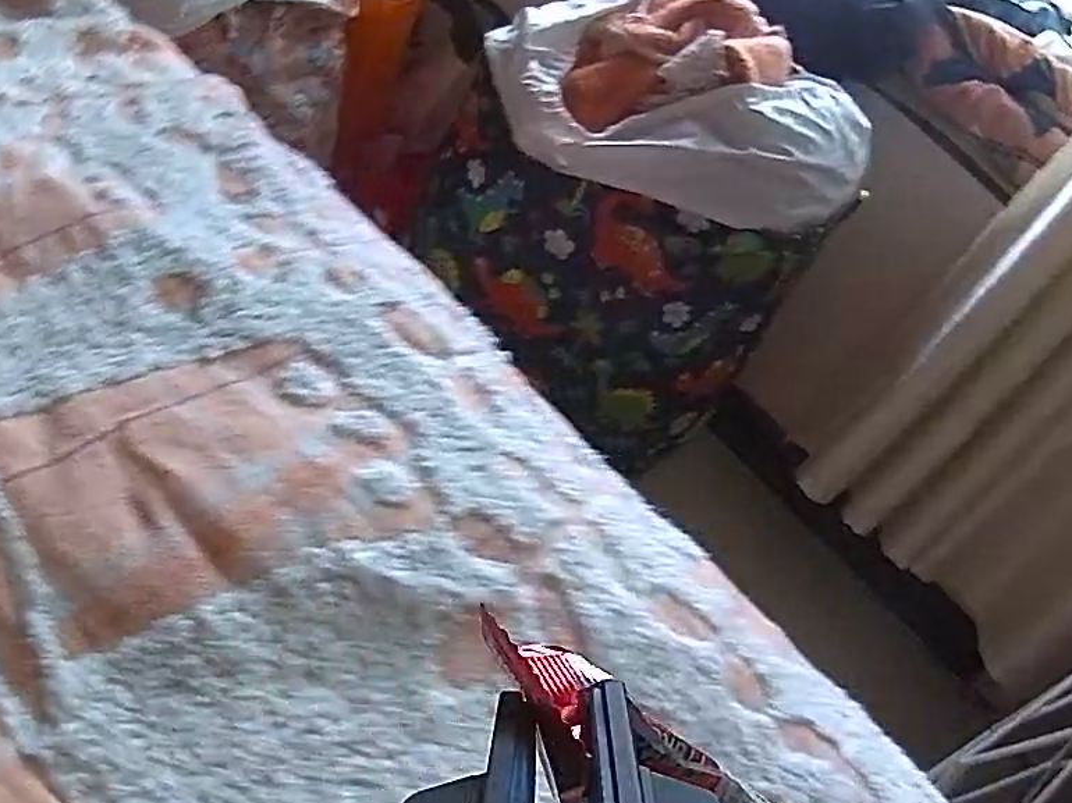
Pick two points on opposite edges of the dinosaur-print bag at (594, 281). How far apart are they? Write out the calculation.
Physical span: about 49.4 cm
Opposite edges: (422, 195), (748, 358)
Apparent span = sqrt((748 - 422)^2 + (358 - 195)^2) = 364 px
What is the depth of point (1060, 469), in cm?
115.3
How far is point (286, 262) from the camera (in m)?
0.255
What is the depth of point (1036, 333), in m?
1.034
